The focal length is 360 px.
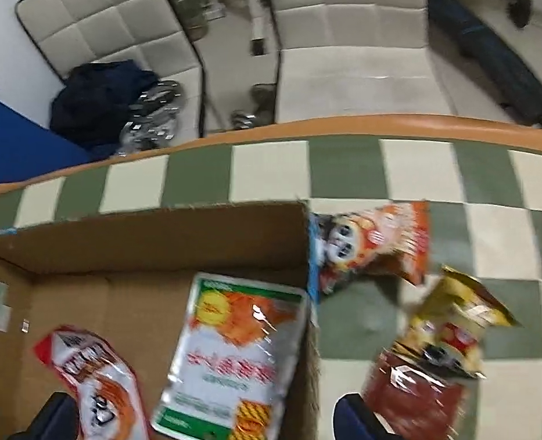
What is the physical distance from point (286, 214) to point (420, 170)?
186 mm

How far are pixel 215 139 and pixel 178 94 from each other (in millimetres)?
533

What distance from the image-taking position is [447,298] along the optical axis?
0.784 ft

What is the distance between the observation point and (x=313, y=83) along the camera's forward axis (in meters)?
0.81

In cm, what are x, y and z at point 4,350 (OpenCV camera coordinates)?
(-28.3, 12.8, 28.6)

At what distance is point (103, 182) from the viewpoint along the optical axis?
1.304 ft

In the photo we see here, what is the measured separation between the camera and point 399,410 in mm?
236

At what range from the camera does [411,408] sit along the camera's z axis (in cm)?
23.6

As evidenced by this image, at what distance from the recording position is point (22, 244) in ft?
0.89

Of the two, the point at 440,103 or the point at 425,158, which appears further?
the point at 440,103

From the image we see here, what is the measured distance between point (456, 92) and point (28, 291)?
1.56 meters

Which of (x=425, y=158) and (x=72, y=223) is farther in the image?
(x=425, y=158)

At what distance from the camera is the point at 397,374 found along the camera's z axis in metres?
0.25

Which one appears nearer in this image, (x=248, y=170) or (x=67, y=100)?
(x=248, y=170)

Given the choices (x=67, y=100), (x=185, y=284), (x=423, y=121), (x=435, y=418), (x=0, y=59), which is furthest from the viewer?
(x=67, y=100)

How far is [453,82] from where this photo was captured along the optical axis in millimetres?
1315

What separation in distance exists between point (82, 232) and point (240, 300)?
0.14 metres

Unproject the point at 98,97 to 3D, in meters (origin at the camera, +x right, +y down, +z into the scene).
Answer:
(-0.412, -0.331, 0.799)

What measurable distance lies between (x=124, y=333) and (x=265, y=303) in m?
0.14

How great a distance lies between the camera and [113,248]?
28.0 centimetres

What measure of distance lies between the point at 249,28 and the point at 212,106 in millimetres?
704

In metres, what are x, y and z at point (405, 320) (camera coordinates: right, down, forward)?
(0.116, 0.078, 0.279)

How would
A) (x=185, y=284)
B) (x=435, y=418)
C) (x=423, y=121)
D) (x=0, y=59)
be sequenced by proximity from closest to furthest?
(x=435, y=418) < (x=185, y=284) < (x=423, y=121) < (x=0, y=59)
